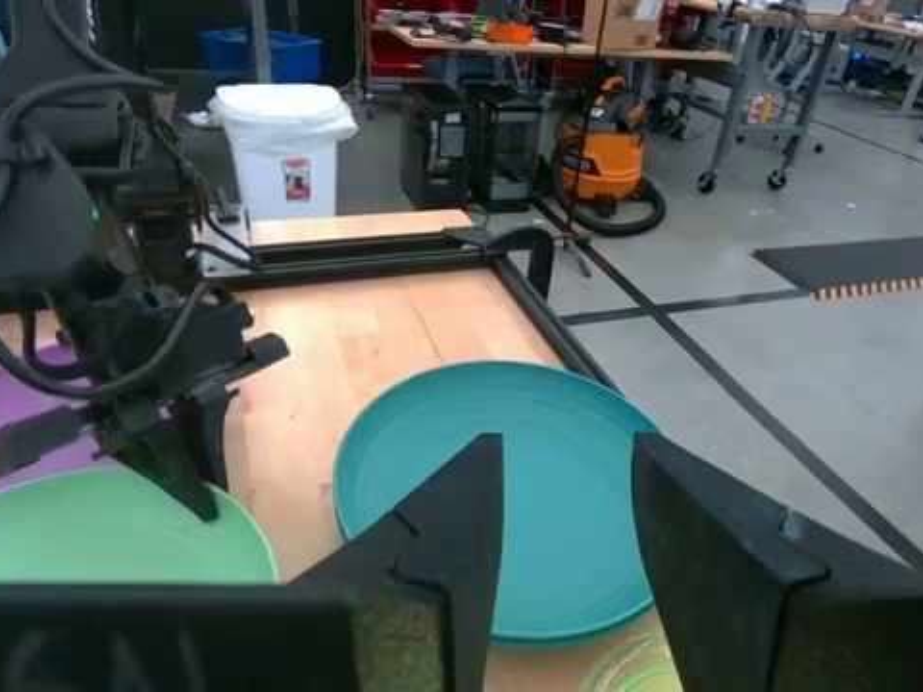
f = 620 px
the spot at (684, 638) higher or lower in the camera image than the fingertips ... lower
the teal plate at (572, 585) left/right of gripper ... right
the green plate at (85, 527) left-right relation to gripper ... left
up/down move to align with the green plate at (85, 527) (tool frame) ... down 182 millimetres
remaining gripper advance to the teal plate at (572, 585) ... 219 millimetres
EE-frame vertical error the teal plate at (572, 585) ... down 221 millimetres
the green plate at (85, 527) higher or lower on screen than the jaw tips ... lower
